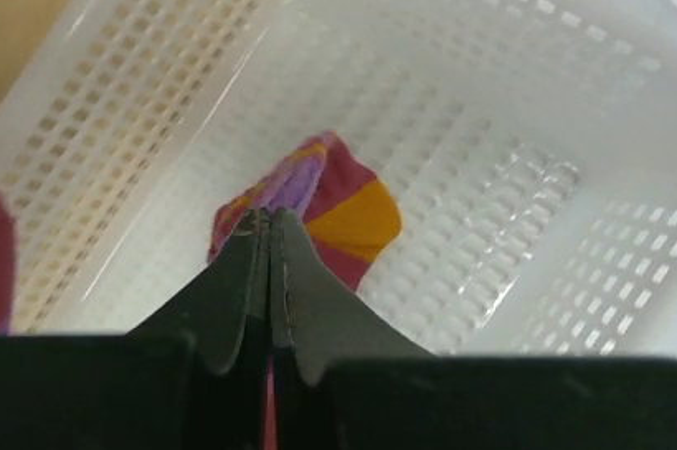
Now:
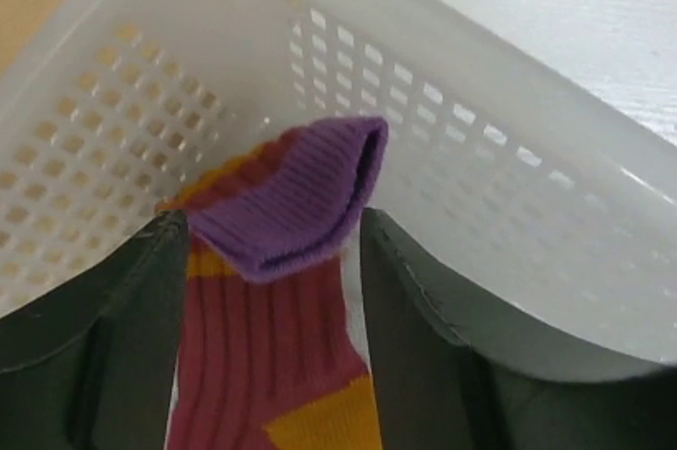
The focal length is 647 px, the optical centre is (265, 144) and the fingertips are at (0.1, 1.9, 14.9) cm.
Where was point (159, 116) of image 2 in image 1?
out of view
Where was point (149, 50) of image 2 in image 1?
out of view
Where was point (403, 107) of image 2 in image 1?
out of view
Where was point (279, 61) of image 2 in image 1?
out of view
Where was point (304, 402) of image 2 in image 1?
[333, 205]
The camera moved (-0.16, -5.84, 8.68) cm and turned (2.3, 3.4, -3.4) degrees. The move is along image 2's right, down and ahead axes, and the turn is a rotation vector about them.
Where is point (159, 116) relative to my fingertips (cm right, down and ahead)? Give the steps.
Match in image 1: out of view, so can't triangulate
Depth by eye: about 24.8 cm
Right of the camera = (x - centre x) * depth / focal length = (159 - 265) * 24.8 / 647 = -4.1 cm
Down from the camera = (y - centre y) * depth / focal length = (116 - 144) * 24.8 / 647 = -1.1 cm
From the fingertips = (right, down, depth) - fingertips = (-4.1, -1.1, 24.8) - (0.1, 1.9, 14.9) = (-4.2, -3.0, 9.9) cm
Between the fingers? no
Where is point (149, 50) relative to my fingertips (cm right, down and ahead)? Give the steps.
Match in image 1: out of view, so can't triangulate
Depth by eye: about 22.5 cm
Right of the camera = (x - centre x) * depth / focal length = (149 - 265) * 22.5 / 647 = -4.0 cm
Down from the camera = (y - centre y) * depth / focal length = (50 - 144) * 22.5 / 647 = -3.3 cm
From the fingertips = (right, down, depth) - fingertips = (-4.0, -3.3, 22.5) - (0.1, 1.9, 14.9) = (-4.1, -5.2, 7.6) cm
Between the fingers? no
